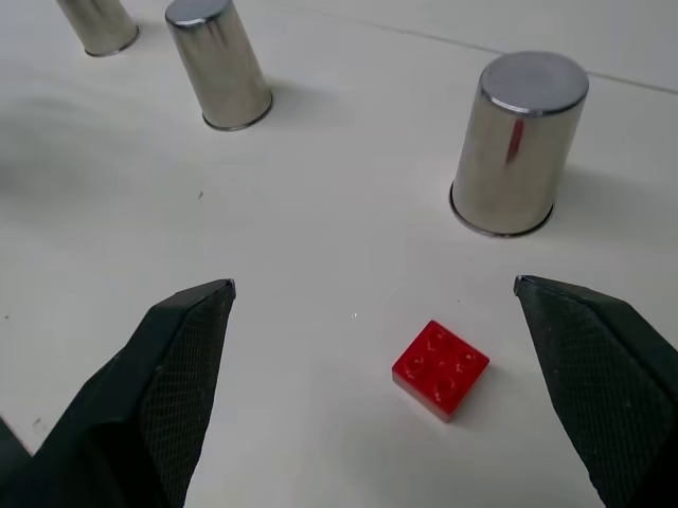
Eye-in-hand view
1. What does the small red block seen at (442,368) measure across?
3.1cm
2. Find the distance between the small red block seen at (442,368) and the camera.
17.6cm
